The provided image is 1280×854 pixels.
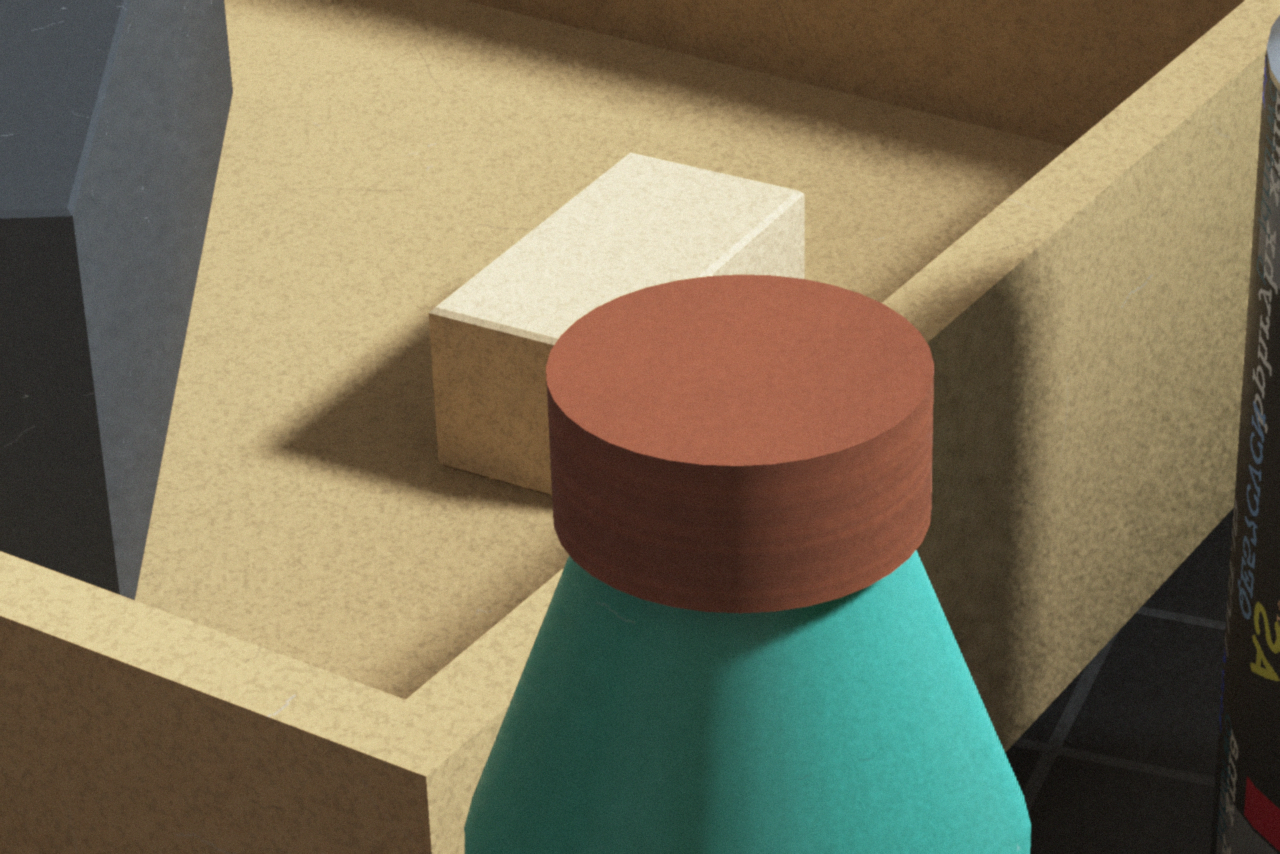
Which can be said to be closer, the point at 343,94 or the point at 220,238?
the point at 220,238

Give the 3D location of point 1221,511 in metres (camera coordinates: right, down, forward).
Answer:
(0.087, 0.013, 0.519)

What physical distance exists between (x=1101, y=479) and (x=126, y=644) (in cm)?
16.1

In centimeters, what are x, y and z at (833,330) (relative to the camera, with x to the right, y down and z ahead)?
(1.5, -0.8, 27.3)

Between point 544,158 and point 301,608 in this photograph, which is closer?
point 301,608

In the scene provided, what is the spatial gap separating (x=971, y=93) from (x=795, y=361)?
368 mm

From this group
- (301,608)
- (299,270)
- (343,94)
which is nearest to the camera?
(301,608)

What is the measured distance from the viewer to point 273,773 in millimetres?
356

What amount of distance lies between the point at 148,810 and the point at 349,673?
0.116 m

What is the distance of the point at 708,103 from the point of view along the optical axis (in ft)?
2.109

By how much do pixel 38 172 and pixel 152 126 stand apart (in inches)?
2.83

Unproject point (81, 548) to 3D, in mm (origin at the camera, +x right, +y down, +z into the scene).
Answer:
(-78, 17, 484)

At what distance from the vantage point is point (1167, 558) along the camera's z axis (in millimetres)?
504

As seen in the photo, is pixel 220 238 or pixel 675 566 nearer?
pixel 675 566

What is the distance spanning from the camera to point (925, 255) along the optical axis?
1.932 ft

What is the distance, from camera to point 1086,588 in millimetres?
480

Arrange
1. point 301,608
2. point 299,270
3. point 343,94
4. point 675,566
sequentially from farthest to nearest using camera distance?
point 343,94 → point 299,270 → point 301,608 → point 675,566

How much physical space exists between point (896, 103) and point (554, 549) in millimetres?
161

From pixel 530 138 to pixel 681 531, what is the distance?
378 millimetres

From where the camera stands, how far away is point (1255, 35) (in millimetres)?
489

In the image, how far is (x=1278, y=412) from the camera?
0.388 meters

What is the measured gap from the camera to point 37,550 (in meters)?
0.484

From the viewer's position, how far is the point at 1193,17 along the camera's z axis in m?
0.597
